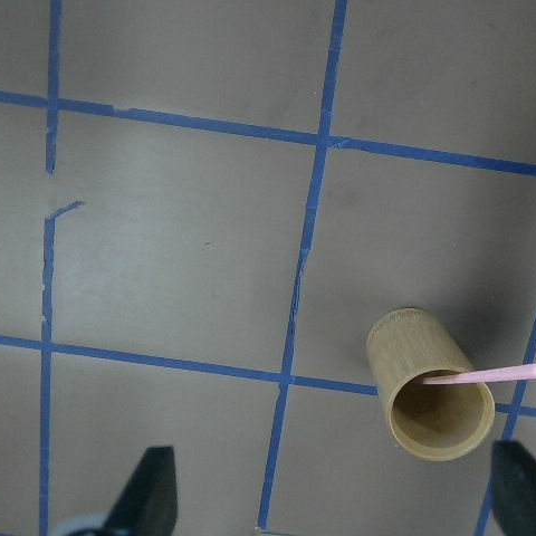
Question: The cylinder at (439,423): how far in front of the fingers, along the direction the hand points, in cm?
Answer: Roughly 27.5 centimetres

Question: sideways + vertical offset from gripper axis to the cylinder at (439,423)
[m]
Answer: 0.114 metres to the right, 0.107 metres down

